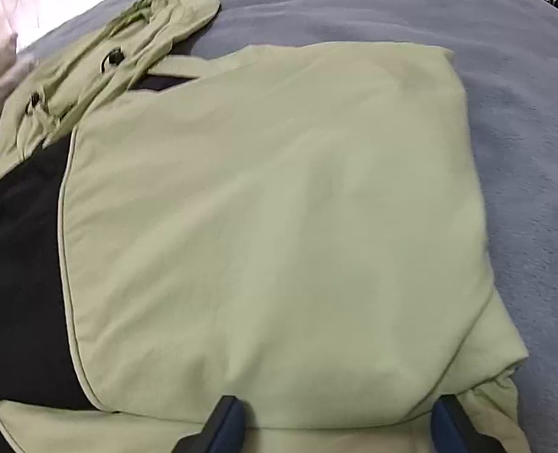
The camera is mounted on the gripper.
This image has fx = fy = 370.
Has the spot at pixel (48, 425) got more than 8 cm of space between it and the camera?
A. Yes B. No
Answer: A.
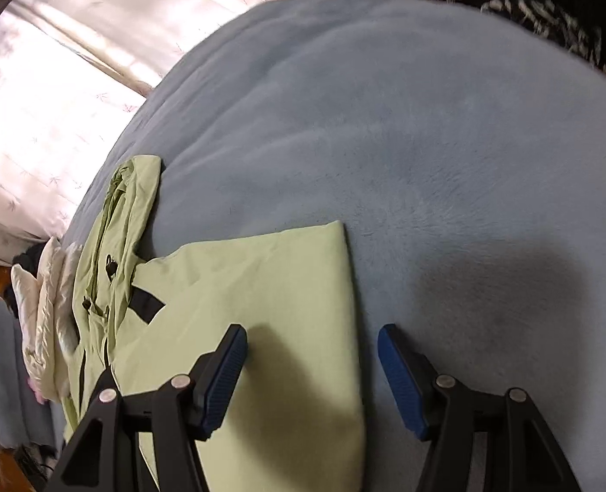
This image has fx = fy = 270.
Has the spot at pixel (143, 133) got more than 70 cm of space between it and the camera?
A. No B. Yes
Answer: A.
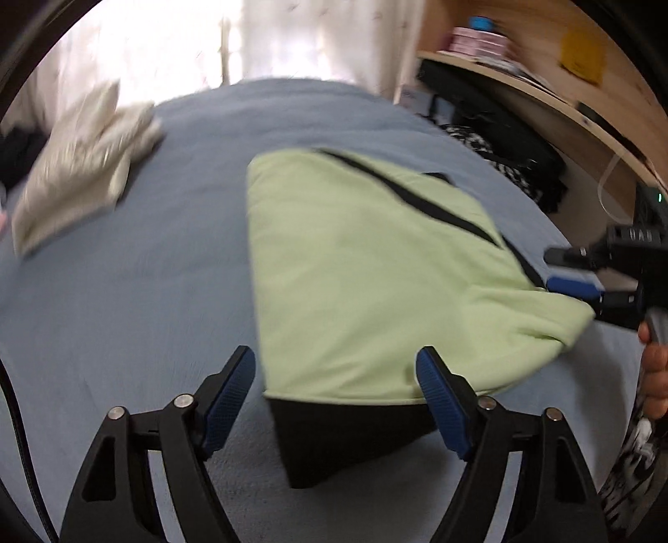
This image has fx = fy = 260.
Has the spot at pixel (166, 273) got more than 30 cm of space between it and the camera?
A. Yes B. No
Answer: B.
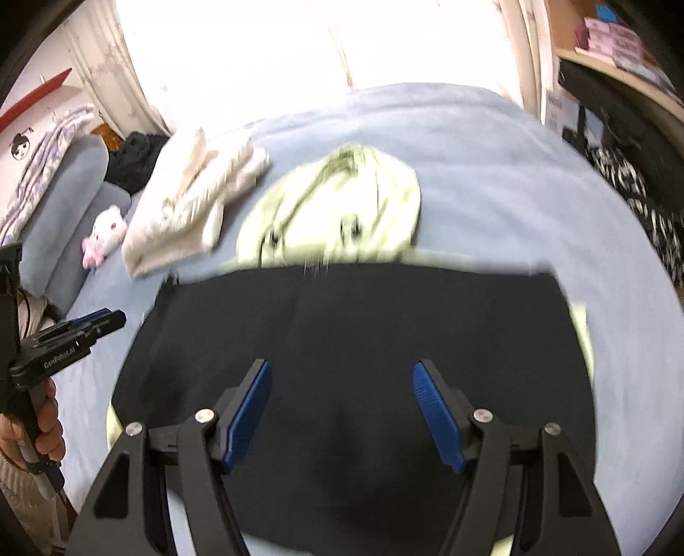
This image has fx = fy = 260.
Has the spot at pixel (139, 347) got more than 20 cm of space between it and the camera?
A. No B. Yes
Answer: B.
